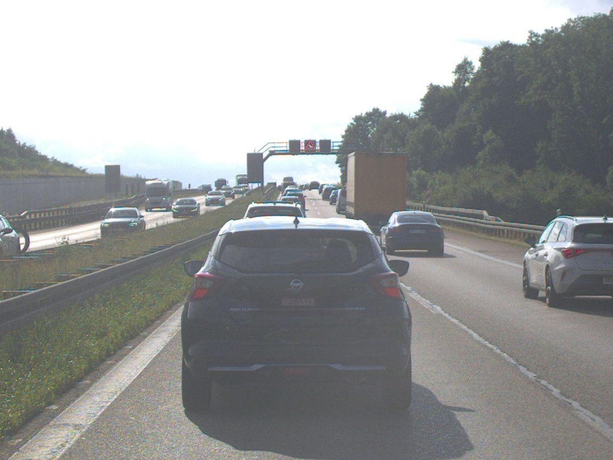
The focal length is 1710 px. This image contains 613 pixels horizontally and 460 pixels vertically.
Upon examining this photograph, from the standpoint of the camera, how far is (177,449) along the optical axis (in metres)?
11.0

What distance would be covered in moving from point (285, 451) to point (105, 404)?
9.77 feet

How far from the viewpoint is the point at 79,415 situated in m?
12.8

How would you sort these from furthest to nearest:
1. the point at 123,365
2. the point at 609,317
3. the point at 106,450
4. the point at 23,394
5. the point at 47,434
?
the point at 609,317 → the point at 123,365 → the point at 23,394 → the point at 47,434 → the point at 106,450

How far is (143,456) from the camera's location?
35.0 feet

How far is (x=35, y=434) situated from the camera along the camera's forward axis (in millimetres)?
11641

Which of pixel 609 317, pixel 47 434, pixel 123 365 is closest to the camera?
pixel 47 434

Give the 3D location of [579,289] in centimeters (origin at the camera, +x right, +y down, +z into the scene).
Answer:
(417, 90, 2607)

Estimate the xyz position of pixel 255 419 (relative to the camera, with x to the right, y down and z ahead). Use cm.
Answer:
(-37, 139, 1256)

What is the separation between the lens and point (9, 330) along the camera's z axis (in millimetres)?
14303

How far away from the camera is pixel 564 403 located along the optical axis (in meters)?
13.6

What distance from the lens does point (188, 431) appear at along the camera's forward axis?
38.9ft

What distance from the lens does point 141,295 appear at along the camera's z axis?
2369 cm

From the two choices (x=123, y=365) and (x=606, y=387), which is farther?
(x=123, y=365)

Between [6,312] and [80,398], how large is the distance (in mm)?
959

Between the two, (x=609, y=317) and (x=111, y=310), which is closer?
(x=111, y=310)

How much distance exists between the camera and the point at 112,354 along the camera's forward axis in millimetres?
17057

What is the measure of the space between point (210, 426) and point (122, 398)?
1.87 metres

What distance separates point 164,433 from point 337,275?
169 cm

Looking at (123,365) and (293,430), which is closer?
(293,430)

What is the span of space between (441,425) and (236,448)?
183 cm

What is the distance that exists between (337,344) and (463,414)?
135 cm

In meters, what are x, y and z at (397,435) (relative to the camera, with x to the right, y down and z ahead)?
(0.63, 1.41, 11.84)
